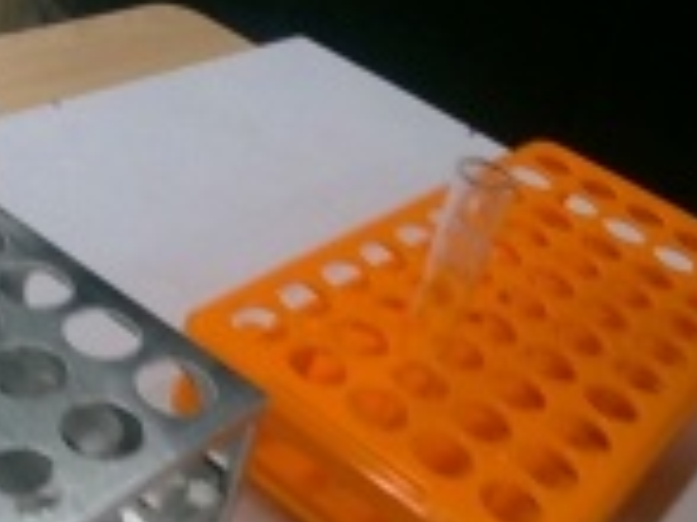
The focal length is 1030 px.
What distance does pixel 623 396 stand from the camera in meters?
0.329

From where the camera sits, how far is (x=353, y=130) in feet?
1.794

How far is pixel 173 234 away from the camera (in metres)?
0.422

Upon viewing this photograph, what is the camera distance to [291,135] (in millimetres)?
526

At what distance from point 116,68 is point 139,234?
7.63 inches

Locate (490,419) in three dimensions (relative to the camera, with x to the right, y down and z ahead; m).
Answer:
(0.041, 0.047, 0.302)

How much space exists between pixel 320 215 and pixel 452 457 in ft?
0.652

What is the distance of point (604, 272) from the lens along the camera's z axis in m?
0.391

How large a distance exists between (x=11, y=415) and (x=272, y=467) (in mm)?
105

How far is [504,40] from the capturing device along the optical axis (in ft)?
4.178

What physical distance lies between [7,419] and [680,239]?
0.310m

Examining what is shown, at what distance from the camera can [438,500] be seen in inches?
10.41

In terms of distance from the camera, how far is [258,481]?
300 millimetres

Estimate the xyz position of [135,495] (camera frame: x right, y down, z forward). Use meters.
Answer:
(-0.044, 0.049, 0.207)

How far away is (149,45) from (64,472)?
0.454 meters

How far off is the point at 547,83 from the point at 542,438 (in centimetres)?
100.1

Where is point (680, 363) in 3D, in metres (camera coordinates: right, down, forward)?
(0.112, 0.035, 0.359)

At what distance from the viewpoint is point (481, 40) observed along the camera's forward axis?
129.5 centimetres
